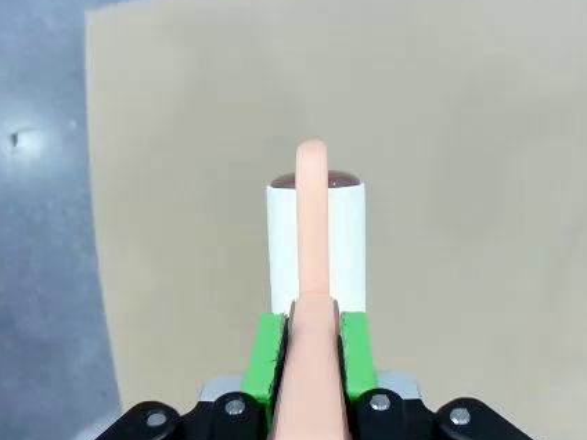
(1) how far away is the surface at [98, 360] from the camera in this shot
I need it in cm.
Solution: 122.1 centimeters.
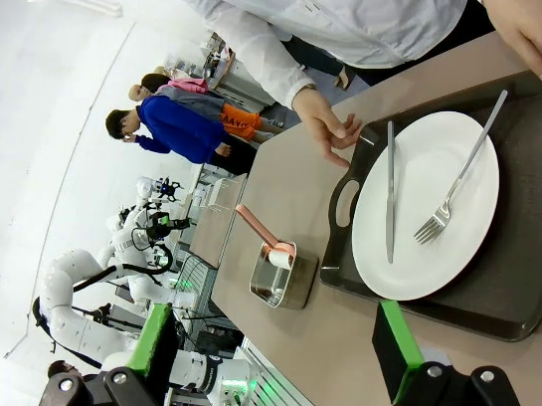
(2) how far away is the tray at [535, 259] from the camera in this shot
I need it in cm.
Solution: 28.0 centimeters.
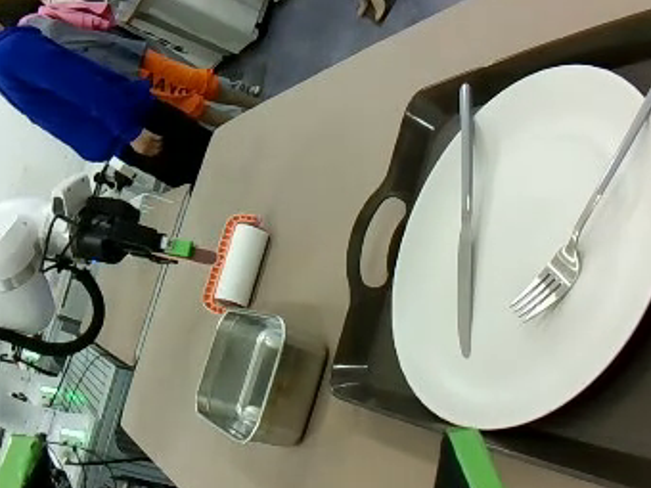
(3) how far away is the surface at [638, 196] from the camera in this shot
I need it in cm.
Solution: 38.3 centimeters.
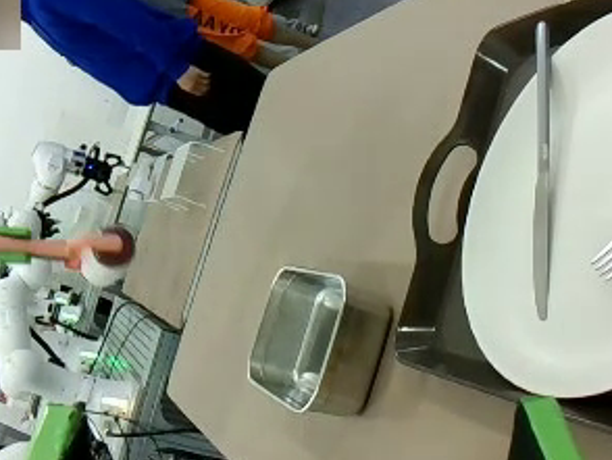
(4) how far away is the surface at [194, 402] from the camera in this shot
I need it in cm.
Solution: 108.7 centimeters.
